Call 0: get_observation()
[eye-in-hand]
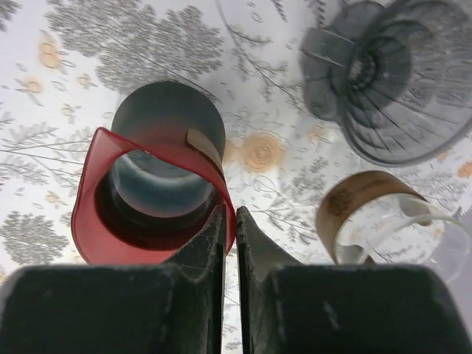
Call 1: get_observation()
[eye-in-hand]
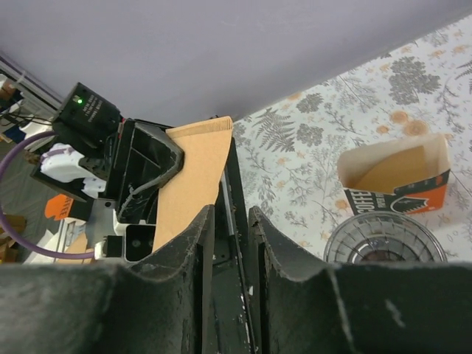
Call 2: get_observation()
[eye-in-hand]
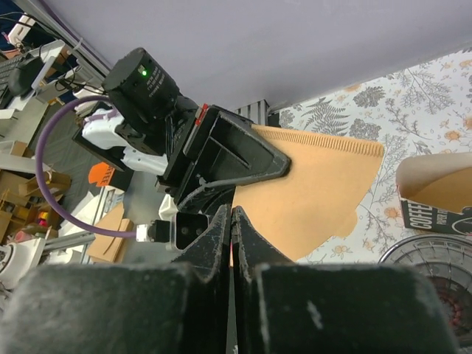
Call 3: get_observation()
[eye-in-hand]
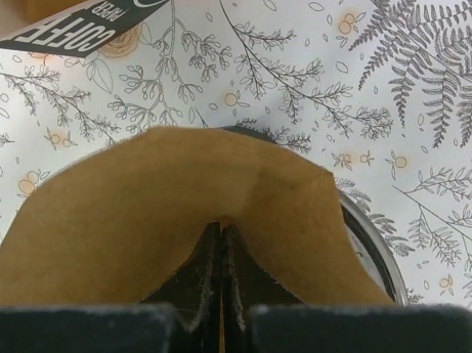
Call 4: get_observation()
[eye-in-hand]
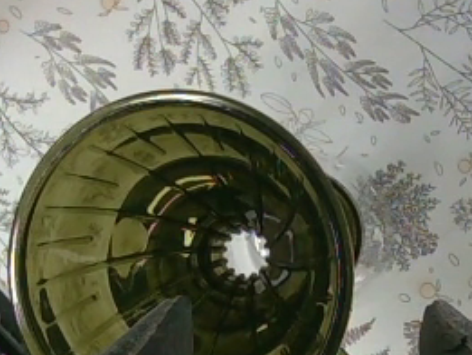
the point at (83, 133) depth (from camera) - 22 cm.
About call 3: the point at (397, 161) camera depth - 30 cm.
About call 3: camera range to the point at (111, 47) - 29 cm.
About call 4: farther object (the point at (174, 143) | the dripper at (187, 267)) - The dripper at (187, 267).
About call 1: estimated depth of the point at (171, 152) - 22 cm.
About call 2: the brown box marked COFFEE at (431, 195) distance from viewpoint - 40 cm.
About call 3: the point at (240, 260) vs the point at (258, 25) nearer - The point at (240, 260).
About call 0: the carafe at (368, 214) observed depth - 18 cm.
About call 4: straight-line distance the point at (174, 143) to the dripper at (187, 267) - 6 cm.
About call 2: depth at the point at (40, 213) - 271 cm.
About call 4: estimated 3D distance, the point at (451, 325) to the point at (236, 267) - 17 cm.
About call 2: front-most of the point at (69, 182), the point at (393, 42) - The point at (393, 42).
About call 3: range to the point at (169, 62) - 29 cm.
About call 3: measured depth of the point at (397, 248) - 32 cm.
